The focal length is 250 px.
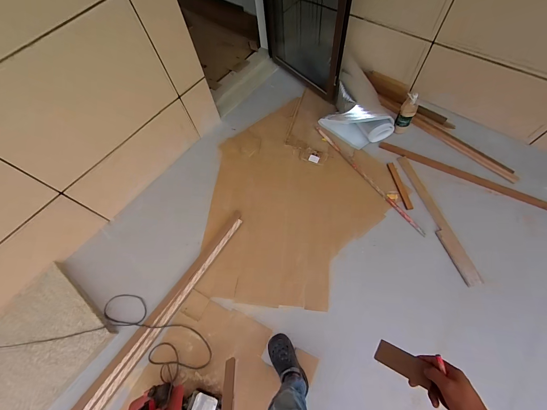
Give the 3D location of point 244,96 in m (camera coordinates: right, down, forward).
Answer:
(-0.228, -0.859, 1.990)

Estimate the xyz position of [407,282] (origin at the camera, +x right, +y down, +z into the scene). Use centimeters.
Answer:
(78.1, 44.8, 146.0)

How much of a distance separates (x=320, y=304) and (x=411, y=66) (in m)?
1.691

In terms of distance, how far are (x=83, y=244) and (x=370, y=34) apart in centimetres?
251.9

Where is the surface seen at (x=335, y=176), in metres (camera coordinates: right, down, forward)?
(0.412, -0.188, 1.660)

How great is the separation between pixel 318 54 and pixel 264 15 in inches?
19.64

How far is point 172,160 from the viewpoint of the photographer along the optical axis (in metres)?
1.798

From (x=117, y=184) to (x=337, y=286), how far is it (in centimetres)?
152.3

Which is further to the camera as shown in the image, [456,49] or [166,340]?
[456,49]

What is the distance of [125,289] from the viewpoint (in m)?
1.487

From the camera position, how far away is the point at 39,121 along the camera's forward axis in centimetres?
117.6

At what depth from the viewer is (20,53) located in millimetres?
992

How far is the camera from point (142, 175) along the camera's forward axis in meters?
1.715

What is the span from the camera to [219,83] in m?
2.037

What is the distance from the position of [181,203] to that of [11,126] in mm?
889

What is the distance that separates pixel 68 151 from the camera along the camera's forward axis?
1331 millimetres

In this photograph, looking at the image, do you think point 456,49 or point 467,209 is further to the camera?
point 456,49

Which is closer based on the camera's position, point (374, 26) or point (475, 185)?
point (475, 185)

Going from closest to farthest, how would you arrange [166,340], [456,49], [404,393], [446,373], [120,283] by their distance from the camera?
[446,373] → [404,393] → [166,340] → [120,283] → [456,49]

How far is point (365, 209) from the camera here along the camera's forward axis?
4.969 ft

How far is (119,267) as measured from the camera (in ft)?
5.034

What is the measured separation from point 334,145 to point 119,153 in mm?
1408

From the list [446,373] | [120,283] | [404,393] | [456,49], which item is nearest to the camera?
[446,373]
